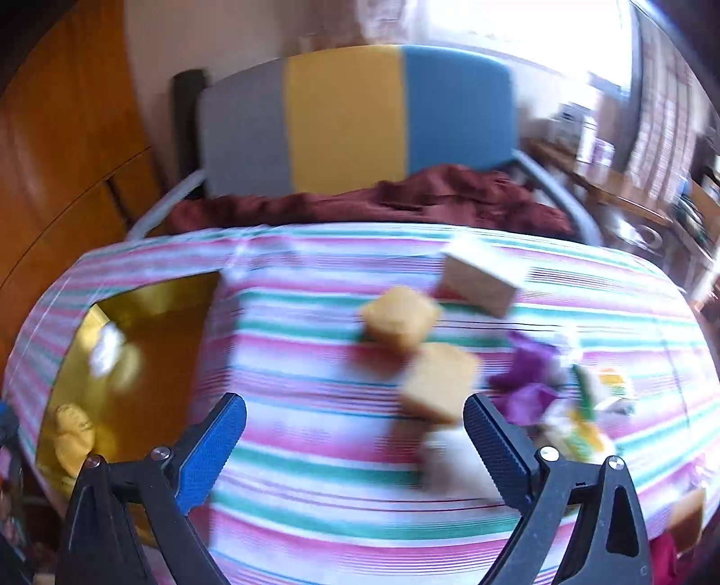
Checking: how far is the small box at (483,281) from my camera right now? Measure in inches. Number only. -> 10.8
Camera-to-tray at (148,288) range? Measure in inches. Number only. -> 11.2
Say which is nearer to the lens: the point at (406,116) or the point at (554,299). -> point at (554,299)
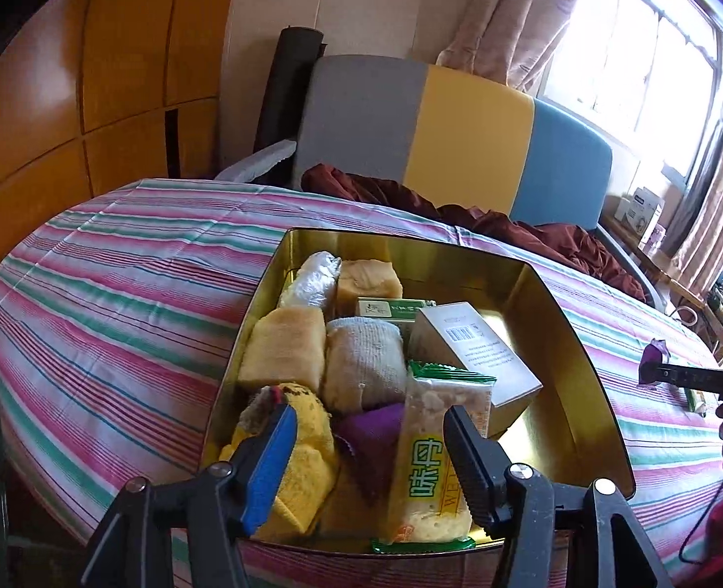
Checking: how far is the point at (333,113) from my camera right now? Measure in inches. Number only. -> 34.8
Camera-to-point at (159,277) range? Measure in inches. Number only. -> 11.8
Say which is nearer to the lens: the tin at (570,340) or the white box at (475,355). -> white box
